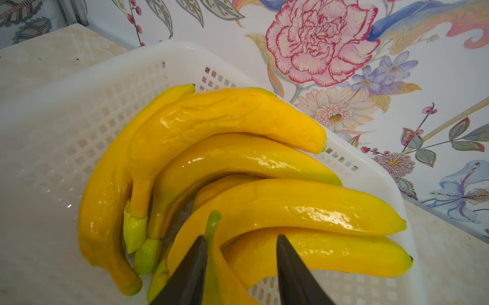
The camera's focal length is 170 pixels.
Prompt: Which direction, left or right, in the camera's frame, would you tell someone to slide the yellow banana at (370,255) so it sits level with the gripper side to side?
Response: Left

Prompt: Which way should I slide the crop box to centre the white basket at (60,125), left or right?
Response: Left

